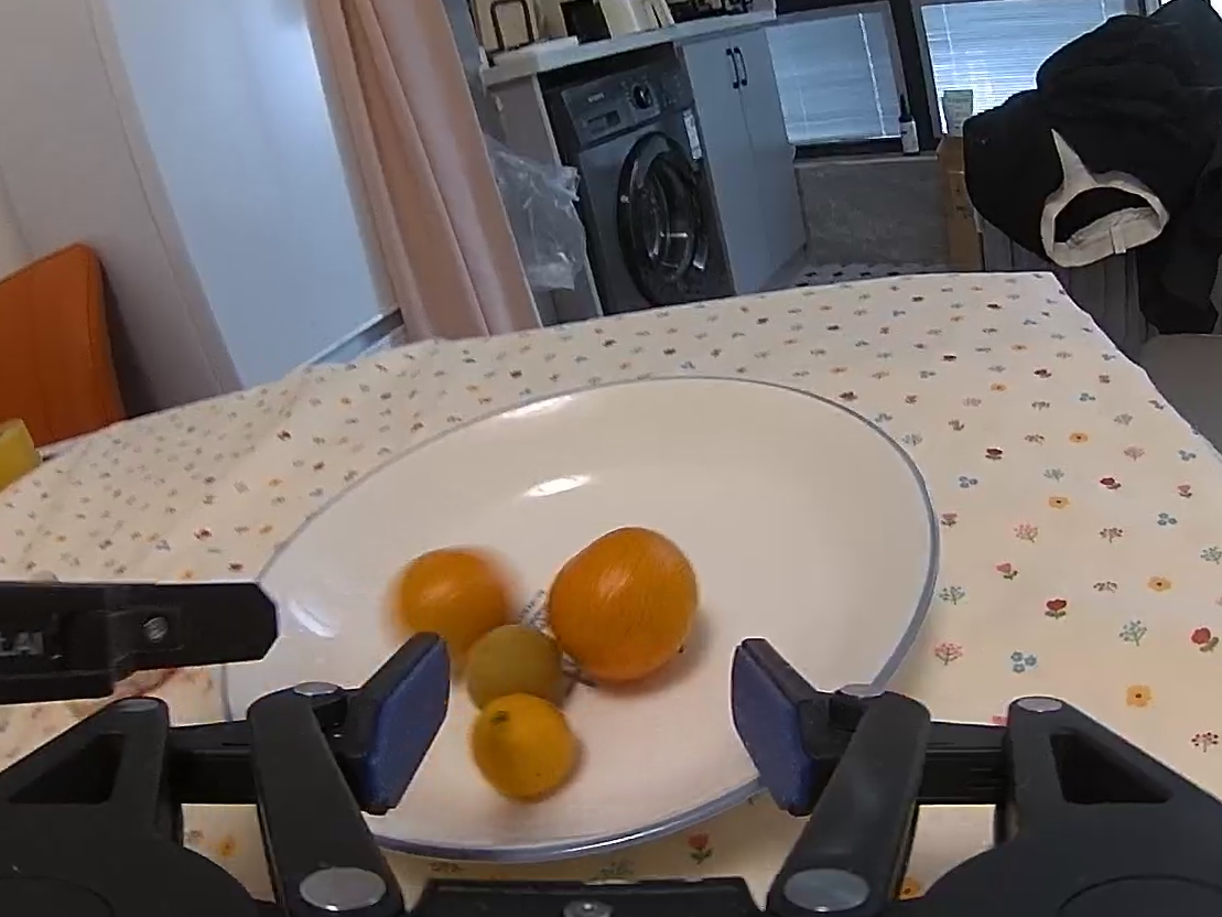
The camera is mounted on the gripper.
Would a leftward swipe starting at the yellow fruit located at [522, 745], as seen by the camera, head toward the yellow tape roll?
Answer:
Yes
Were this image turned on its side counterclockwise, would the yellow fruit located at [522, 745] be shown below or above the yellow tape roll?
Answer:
Above
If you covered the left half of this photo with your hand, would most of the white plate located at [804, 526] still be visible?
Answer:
Yes
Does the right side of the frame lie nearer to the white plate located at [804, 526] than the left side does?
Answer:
Yes
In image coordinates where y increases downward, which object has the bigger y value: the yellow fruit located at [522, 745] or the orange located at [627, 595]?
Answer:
The yellow fruit
